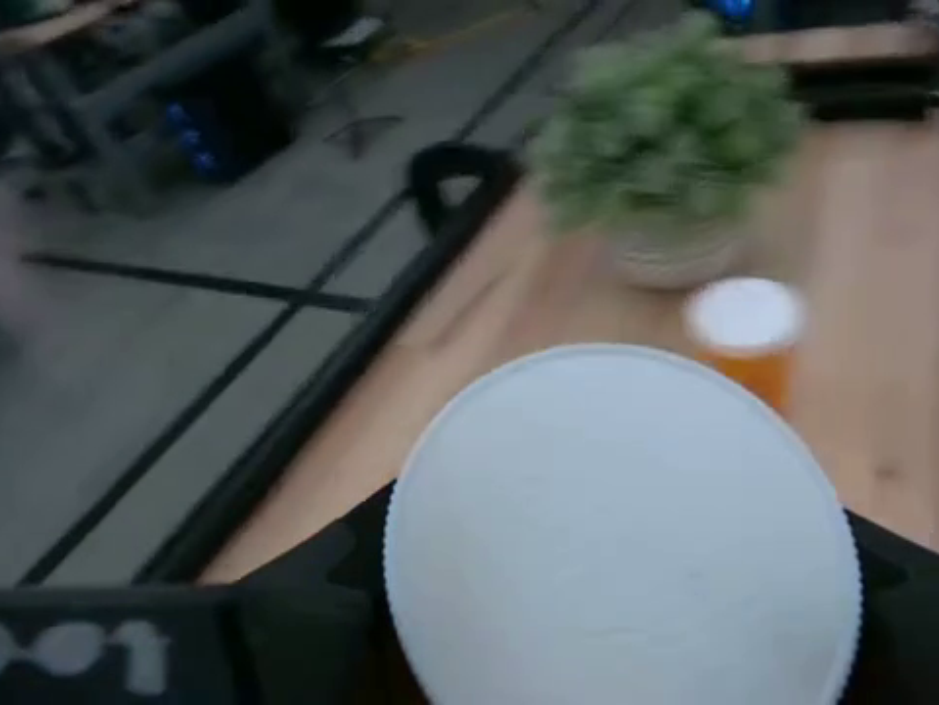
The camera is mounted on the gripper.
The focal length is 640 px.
Q: 0.5 meters forward along the gripper axis — would that still leave it short of the white textured pot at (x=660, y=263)? Reply YES or NO.
A: NO.
Q: Is the white textured pot left or right of the robot hand?
A: right
